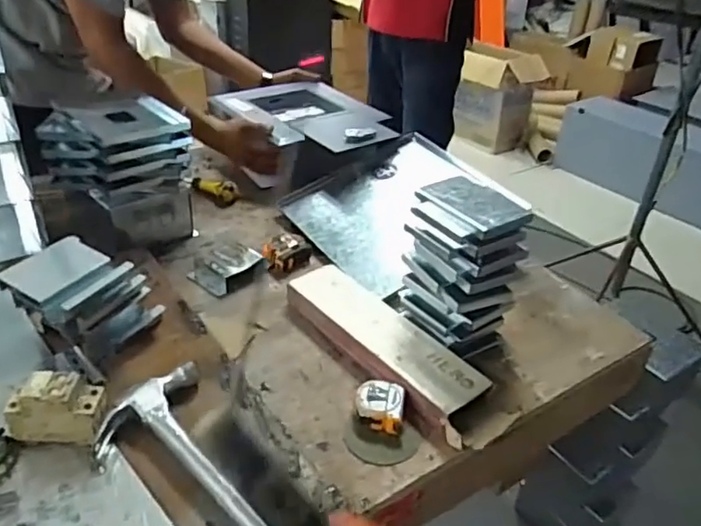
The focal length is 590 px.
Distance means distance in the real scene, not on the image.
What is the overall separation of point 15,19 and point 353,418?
0.96 metres

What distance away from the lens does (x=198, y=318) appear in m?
0.77

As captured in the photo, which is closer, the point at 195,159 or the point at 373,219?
the point at 373,219

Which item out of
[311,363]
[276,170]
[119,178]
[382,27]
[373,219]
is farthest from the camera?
[382,27]

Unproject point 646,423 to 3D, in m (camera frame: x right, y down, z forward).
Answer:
(0.534, 0.290, 1.044)

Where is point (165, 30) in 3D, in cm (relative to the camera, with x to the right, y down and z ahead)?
(-41.5, -52.2, 134.5)

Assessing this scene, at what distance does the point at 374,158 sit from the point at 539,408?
1.955 ft

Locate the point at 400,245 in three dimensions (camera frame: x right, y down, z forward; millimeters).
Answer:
(81, -29, 960)

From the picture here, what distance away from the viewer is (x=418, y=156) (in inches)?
43.85

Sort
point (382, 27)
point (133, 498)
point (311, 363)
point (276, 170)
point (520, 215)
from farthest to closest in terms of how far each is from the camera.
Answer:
point (382, 27), point (276, 170), point (311, 363), point (520, 215), point (133, 498)

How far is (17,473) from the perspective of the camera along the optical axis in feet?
1.91

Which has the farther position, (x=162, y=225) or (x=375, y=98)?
(x=375, y=98)

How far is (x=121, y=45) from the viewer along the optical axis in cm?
109.4

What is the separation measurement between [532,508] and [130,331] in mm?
955

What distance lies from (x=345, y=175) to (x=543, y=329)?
0.47 meters

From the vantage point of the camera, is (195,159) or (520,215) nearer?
(520,215)

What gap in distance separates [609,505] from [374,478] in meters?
0.82

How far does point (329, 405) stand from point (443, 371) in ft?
0.46

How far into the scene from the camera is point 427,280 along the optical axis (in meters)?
0.75

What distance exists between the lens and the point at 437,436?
652 millimetres

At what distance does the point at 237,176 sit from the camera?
112.6 centimetres

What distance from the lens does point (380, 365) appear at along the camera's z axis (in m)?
0.71

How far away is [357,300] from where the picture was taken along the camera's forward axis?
805 millimetres
